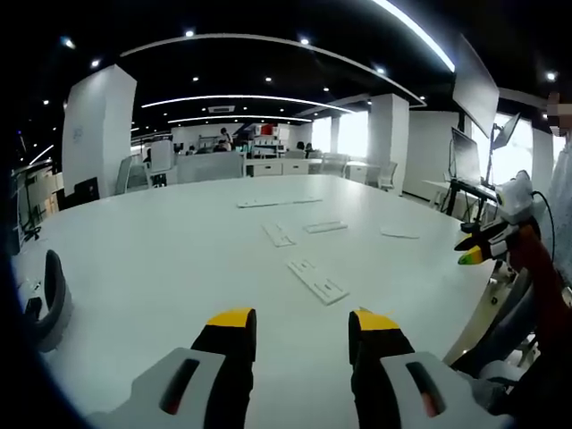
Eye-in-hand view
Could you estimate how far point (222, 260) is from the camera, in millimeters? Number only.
293

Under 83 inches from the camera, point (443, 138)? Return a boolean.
False

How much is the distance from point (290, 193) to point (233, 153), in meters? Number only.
0.724

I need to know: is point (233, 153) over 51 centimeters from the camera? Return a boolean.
True

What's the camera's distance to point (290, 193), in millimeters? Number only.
740

